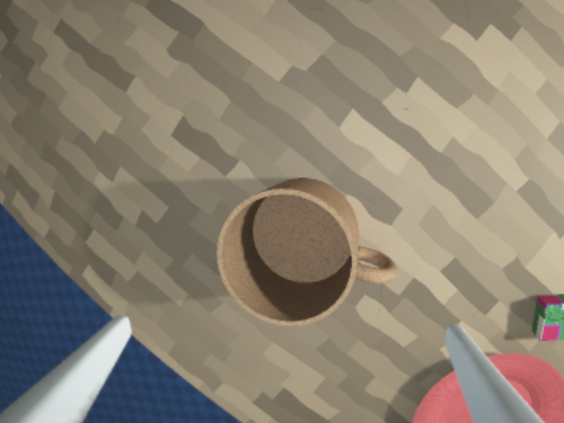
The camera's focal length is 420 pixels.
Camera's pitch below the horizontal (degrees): 74°
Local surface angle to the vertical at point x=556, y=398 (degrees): 71°
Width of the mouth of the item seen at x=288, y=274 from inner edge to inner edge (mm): 79 mm
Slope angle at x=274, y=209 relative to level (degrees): 0°
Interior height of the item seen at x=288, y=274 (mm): 69 mm
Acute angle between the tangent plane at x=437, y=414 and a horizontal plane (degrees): 24°
